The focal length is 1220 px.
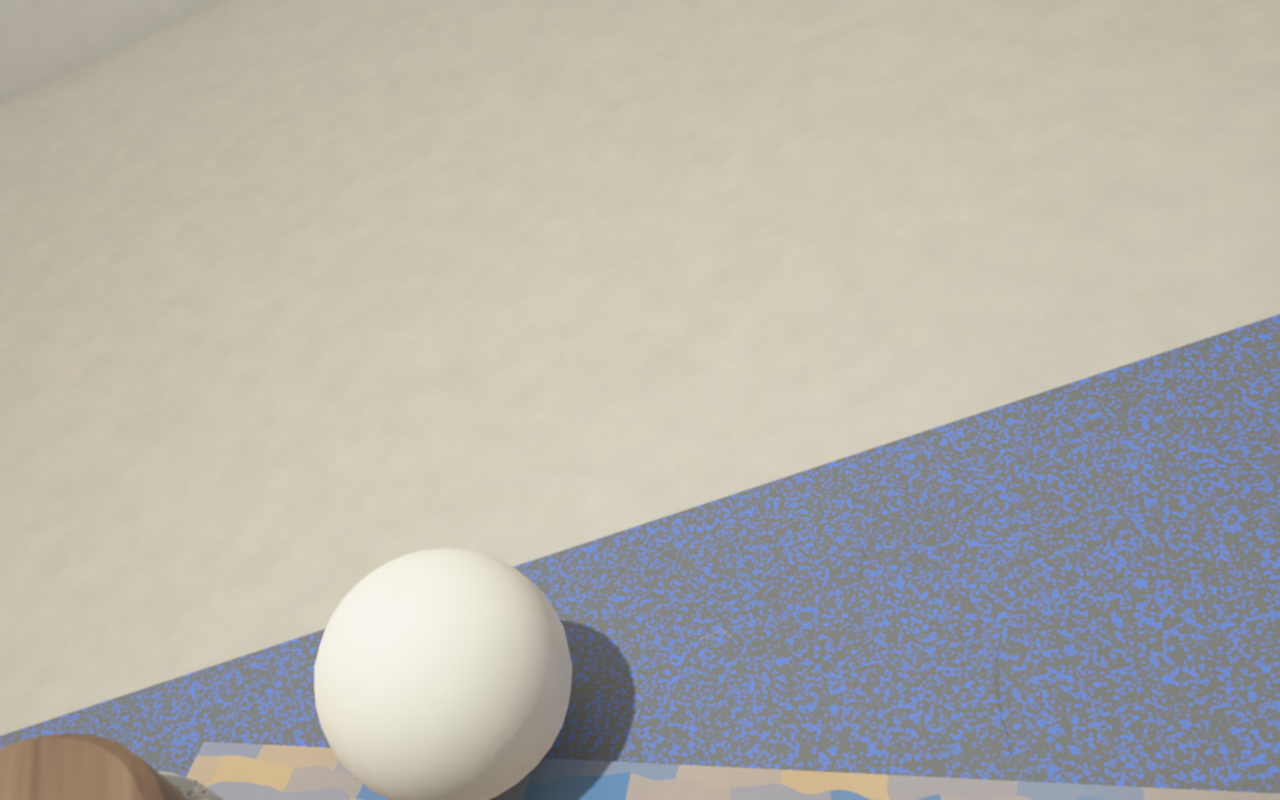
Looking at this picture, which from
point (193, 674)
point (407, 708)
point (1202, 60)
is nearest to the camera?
point (407, 708)

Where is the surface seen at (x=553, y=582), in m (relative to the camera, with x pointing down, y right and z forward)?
(0.057, -0.027, 0.379)

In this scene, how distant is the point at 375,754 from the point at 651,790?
0.236 feet

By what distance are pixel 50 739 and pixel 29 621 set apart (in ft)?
5.258

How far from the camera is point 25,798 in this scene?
7.25 inches

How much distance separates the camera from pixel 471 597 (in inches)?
11.83

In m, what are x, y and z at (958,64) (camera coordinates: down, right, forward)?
(-0.488, 0.463, 1.774)

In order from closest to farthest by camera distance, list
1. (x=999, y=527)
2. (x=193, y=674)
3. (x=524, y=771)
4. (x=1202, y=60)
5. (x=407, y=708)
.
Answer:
(x=407, y=708) → (x=524, y=771) → (x=999, y=527) → (x=193, y=674) → (x=1202, y=60)

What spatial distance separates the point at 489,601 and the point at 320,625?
1181mm

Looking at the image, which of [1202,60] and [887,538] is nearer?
[887,538]

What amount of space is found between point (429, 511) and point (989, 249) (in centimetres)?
75.0

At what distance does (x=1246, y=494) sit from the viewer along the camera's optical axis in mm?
318

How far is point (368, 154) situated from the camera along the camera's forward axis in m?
2.228

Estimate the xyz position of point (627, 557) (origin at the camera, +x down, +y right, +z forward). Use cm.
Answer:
(4.9, -0.4, 37.6)

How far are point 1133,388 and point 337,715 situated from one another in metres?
0.239

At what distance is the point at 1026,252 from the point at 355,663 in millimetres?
1289

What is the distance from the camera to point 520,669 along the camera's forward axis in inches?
11.71

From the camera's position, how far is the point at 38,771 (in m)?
0.187

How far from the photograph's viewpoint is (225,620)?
147.7 centimetres

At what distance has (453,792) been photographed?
298 millimetres

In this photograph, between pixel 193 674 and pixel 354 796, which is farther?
pixel 193 674

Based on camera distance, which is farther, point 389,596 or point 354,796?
point 354,796

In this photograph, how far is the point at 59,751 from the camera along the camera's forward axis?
18.9 centimetres
